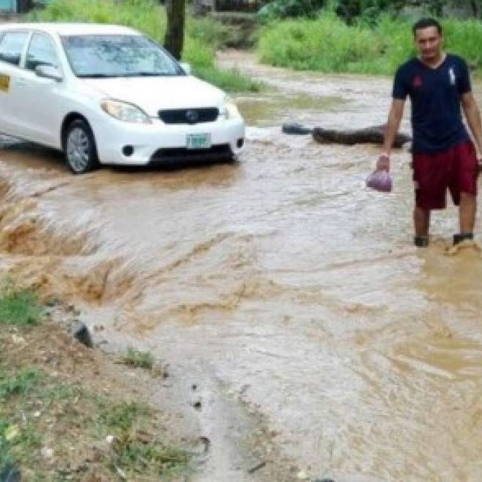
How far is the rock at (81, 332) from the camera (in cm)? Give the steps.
Edges: (78, 320), (87, 347)
Actual size ≈ 15.6 cm
Apparent size = √((87 − 78)² + (347 − 320)²) = 28 px
Focal length ≈ 1000 px
Depth = focal length × actual size / apparent size = 1000 × 15.6 / 28 = 557.1 cm
